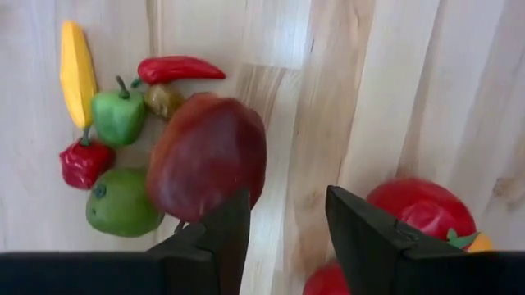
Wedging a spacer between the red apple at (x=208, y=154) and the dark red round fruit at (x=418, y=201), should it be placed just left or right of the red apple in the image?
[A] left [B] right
[B] right
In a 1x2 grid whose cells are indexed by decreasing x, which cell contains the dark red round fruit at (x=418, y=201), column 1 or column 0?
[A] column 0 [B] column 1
[A] column 0
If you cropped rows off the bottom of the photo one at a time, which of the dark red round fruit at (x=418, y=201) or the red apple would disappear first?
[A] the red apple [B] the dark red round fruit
[B] the dark red round fruit
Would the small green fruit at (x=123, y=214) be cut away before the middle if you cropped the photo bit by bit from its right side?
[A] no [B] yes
[A] no
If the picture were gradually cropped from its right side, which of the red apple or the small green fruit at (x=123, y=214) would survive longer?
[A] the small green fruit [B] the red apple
[A] the small green fruit
